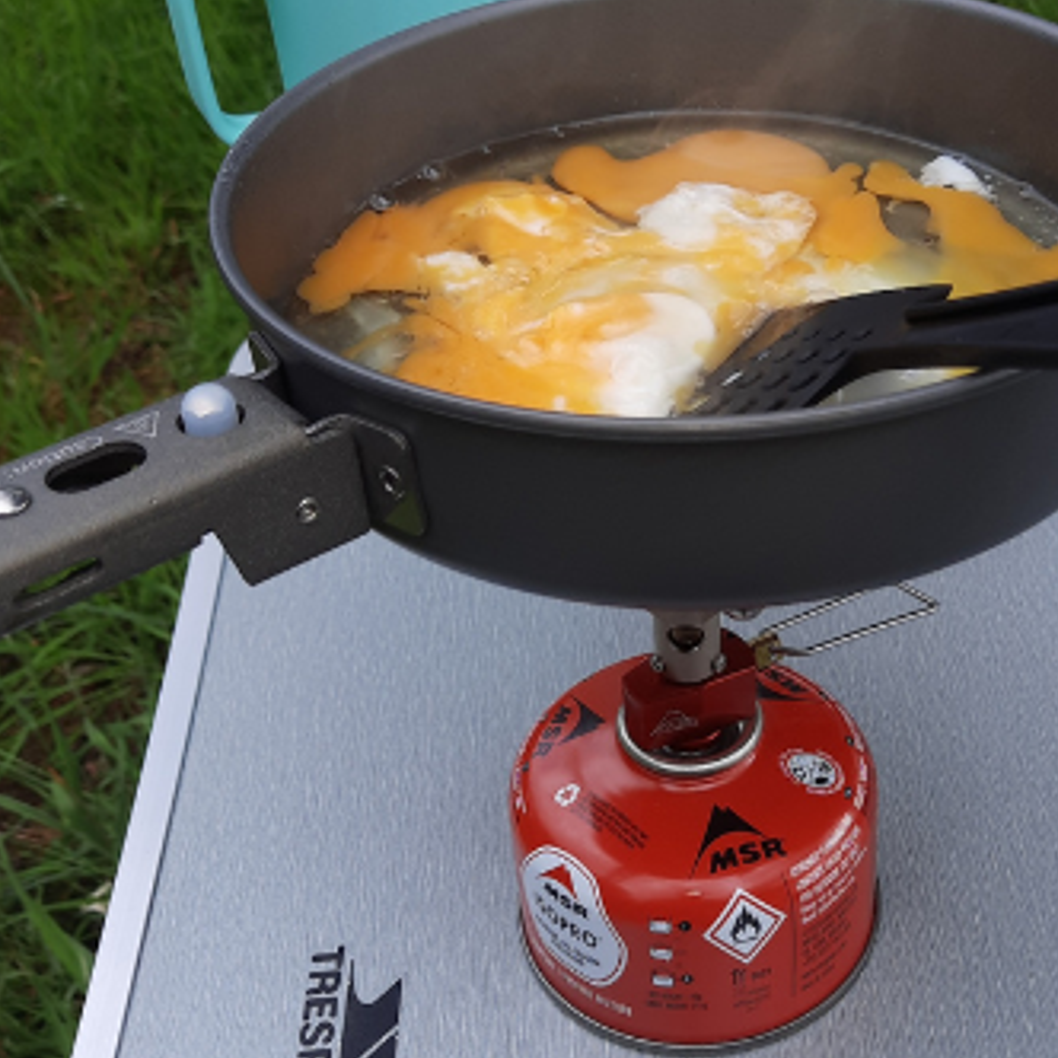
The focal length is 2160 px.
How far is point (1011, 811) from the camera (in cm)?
56.0
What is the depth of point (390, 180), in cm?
47.5
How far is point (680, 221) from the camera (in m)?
0.476
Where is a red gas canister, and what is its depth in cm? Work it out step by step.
Pixel: (696, 855)
Edge pixels: (705, 1046), (728, 638)
Size in the image = sqrt((728 - 705)^2 + (1046 - 638)^2) = 409 px
True size ≈ 9.2 cm
Distance from the camera = focal length * true size / size in the image = 2160 * 9.2 / 409 = 48.6 cm
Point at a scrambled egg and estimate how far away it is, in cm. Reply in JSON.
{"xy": [651, 269], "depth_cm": 46.2}
